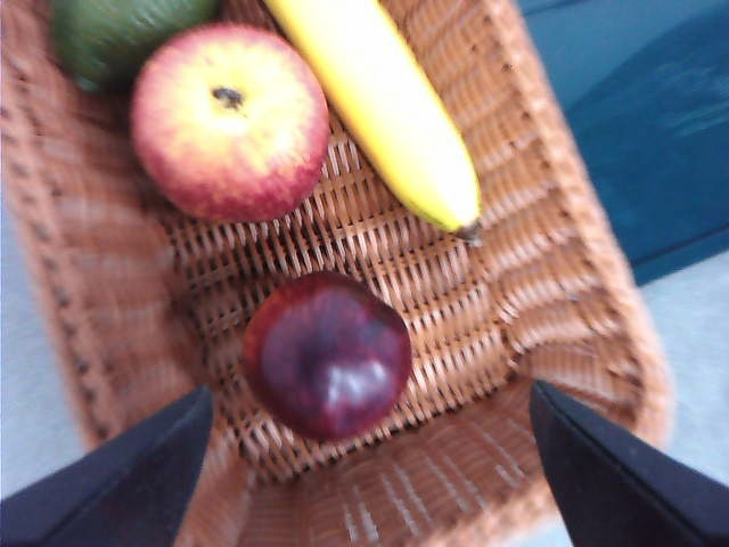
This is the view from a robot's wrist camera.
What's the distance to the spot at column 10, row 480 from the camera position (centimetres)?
21.6 centimeters

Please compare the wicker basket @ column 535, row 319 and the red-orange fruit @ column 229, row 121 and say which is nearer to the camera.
the red-orange fruit

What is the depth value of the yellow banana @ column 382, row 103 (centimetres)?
20.9 centimeters

